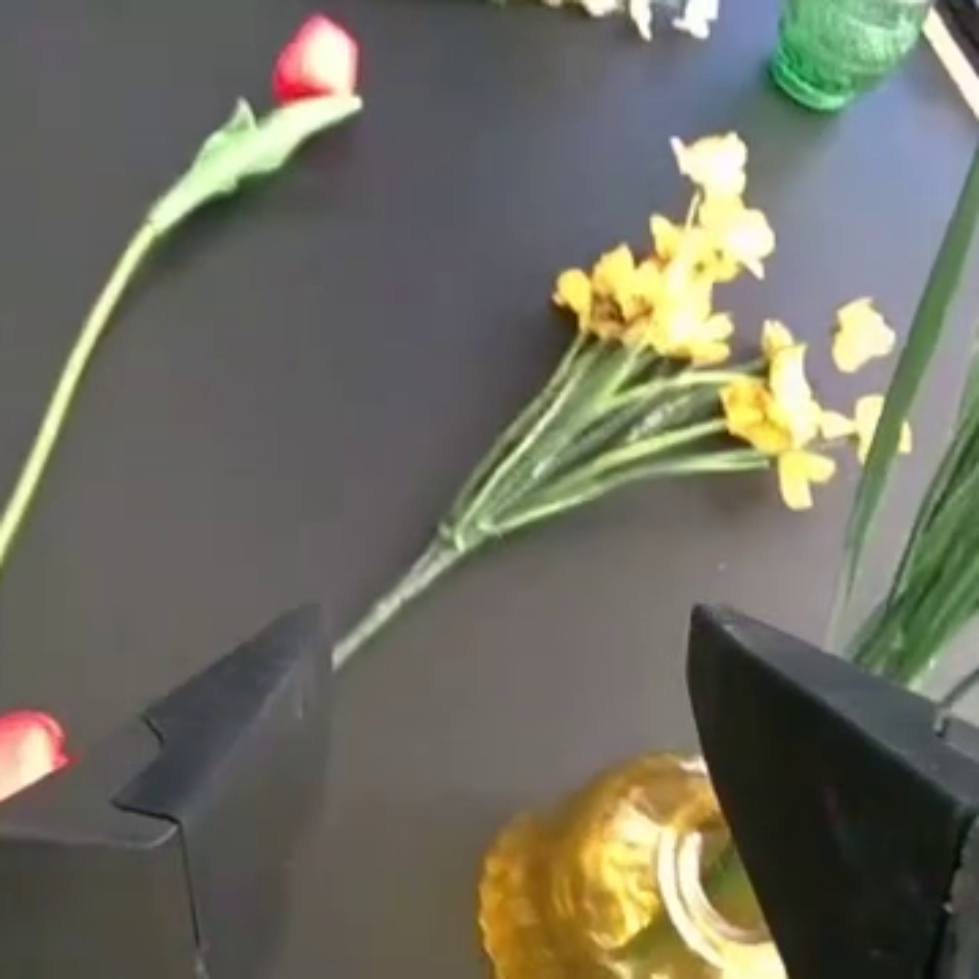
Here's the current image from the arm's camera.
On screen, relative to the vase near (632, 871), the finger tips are higher.
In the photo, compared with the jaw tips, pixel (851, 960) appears lower.
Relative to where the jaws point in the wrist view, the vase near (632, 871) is 8.8 cm down.
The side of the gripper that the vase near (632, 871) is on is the right.
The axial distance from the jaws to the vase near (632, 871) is 5.4 cm.
